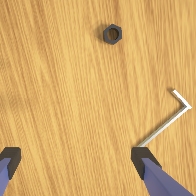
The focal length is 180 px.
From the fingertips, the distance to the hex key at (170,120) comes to 130 mm.
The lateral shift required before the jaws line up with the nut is 39 mm right.
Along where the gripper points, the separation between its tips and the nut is 81 mm.
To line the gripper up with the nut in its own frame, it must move 80 mm up.
